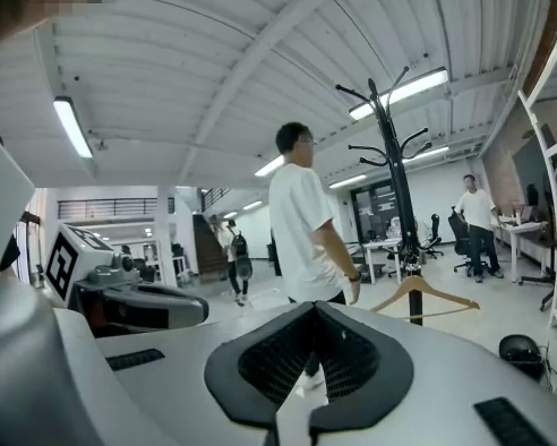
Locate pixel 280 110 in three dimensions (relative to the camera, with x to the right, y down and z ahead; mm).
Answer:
(-26, -1559, 2126)

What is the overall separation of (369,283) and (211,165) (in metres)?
3.914

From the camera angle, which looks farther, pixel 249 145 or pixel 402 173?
pixel 249 145

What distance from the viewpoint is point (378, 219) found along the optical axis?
3.025 metres

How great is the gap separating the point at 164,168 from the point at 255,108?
7.996 ft

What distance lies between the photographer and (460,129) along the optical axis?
2124mm

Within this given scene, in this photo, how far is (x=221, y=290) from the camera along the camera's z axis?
12.925 ft

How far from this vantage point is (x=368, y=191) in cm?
450.1

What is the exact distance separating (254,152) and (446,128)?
13.187ft

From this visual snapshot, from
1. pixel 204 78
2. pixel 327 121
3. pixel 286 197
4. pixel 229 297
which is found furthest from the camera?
pixel 229 297

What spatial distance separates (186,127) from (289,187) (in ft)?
7.943

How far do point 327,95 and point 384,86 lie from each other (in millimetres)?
769

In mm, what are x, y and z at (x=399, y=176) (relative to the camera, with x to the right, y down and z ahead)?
(401, -161, 472)

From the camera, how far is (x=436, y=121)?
2080 millimetres

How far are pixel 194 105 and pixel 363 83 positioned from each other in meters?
2.137

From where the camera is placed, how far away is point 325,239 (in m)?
0.657

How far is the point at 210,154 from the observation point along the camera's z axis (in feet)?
9.868

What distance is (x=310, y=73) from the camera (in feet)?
4.872

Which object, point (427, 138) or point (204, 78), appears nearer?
point (204, 78)

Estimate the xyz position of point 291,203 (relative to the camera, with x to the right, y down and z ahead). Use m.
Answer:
(0.053, -0.082, 0.702)

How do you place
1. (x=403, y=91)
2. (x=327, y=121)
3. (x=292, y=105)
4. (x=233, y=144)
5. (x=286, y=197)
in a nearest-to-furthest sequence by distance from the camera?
(x=286, y=197), (x=403, y=91), (x=292, y=105), (x=327, y=121), (x=233, y=144)

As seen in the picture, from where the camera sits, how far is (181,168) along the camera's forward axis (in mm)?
3396

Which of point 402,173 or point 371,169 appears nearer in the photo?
point 402,173
